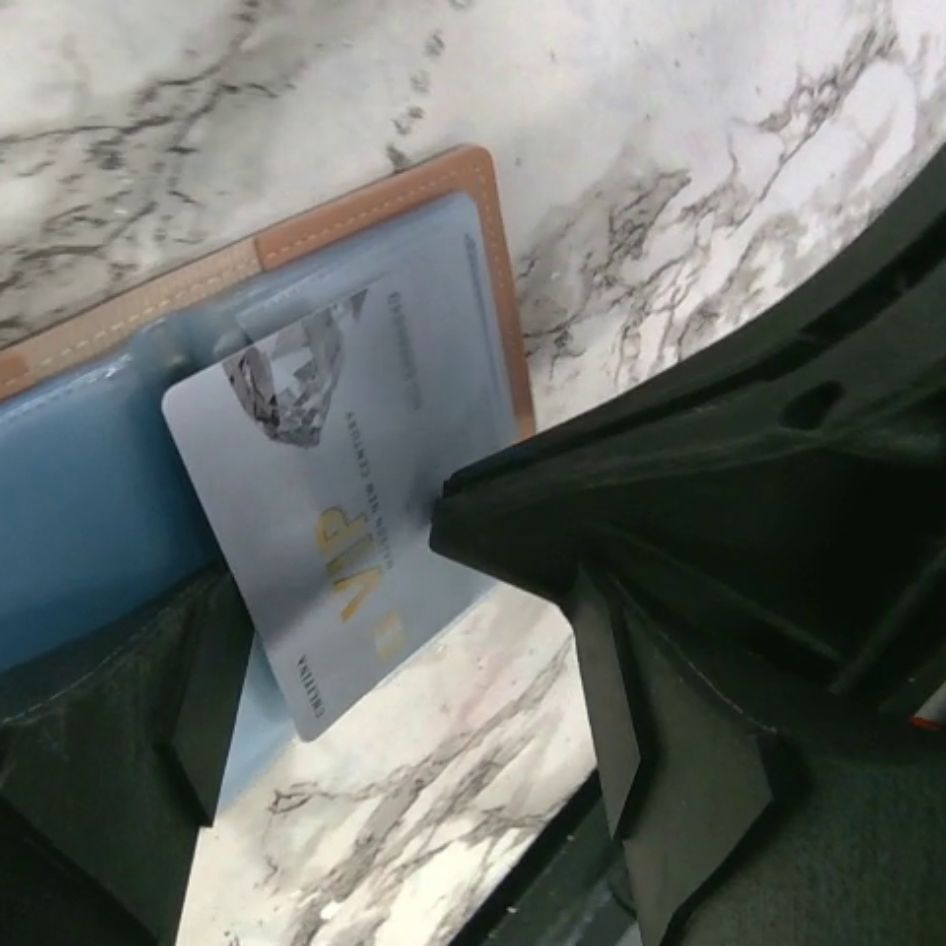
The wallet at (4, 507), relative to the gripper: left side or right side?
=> left
